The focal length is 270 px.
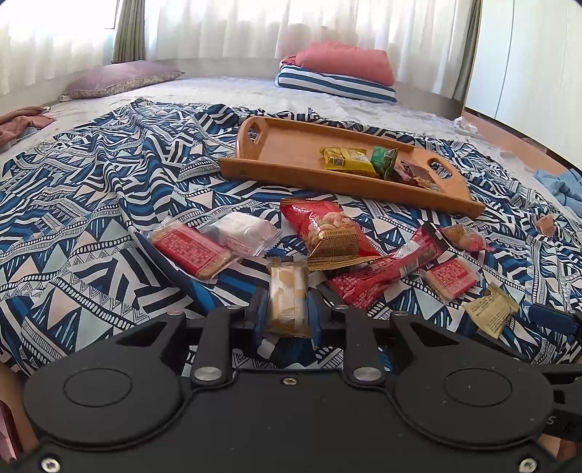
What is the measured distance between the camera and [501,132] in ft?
3.59

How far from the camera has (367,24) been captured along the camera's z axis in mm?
1343

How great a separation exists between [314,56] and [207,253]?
4.618ft

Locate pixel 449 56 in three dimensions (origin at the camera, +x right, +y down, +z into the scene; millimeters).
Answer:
(1123, -1219, 1375)

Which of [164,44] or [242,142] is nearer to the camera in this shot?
[242,142]

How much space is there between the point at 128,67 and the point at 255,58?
0.80 metres

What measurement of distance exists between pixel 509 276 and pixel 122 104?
1.07m

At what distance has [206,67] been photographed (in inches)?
59.04

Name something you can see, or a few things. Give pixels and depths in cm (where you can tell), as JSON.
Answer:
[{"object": "wooden tray", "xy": [276, 171], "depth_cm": 31.8}, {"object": "yellow packet", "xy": [345, 158], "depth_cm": 36.1}, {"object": "clear-wrapped pale cookie packet", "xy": [287, 298]}, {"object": "red nut bag", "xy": [327, 232], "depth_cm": 19.5}, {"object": "white packet", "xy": [243, 232], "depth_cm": 21.2}]

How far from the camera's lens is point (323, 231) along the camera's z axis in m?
0.20

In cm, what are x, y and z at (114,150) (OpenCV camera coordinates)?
(-28.8, -12.9, 36.7)

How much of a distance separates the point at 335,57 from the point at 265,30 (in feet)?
1.77

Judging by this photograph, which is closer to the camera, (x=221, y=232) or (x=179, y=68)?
(x=221, y=232)

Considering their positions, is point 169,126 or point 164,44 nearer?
point 169,126

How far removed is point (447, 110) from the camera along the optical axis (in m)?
1.61

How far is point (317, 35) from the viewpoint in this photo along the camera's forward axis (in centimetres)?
140.4

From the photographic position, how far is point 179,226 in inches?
8.52

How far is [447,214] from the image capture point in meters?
0.34
